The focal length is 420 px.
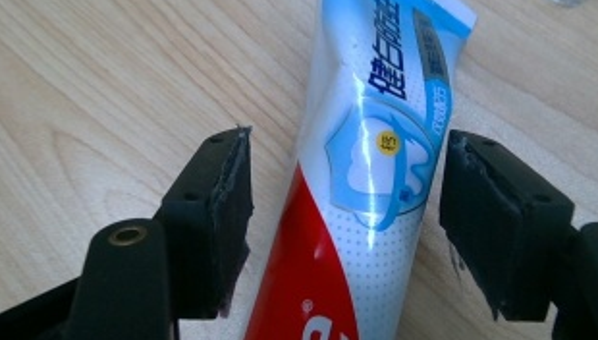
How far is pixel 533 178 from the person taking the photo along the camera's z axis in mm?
74

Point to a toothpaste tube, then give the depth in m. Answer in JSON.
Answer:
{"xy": [359, 205], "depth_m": 0.090}

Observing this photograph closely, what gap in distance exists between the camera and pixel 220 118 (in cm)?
14.0

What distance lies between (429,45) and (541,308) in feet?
0.231

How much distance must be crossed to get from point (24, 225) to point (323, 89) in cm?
11.0

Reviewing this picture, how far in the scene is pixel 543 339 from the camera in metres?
0.114

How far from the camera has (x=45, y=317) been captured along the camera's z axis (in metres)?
0.067

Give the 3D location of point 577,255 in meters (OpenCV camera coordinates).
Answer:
(0.044, 0.013, 0.064)

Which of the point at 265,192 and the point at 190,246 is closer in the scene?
the point at 190,246

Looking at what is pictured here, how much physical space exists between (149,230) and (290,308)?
0.035 m

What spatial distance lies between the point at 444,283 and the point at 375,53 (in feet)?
0.224

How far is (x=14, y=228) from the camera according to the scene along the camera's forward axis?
14.1cm

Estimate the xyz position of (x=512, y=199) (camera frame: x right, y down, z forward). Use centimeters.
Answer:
(3.7, 0.5, 7.2)

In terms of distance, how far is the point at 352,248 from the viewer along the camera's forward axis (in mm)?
88

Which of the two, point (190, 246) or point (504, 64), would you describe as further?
point (504, 64)

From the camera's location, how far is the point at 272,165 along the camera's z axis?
13.4cm

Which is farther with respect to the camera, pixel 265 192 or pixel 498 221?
pixel 265 192

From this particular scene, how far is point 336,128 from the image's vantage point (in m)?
0.095
